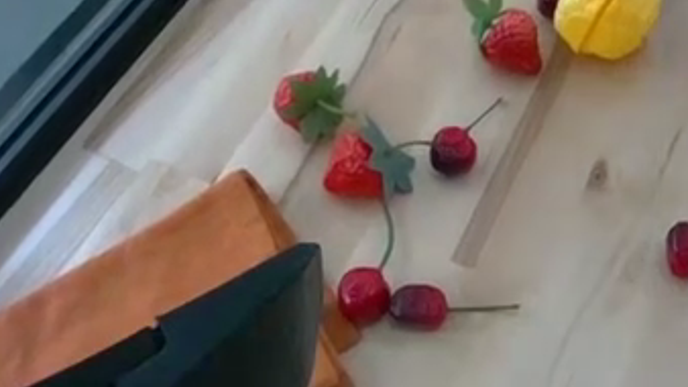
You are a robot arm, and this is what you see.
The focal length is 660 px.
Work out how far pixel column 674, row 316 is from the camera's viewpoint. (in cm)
Pixel column 674, row 316 sits about 26.6cm away.
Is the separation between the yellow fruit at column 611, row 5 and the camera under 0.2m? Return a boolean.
False
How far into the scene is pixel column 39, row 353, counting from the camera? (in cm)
It's 32.3cm away.
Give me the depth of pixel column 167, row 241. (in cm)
Roughly 33.1cm from the viewpoint.
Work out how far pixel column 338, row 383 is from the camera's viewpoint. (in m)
It's about 0.281m away.
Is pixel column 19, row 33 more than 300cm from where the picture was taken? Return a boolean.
False
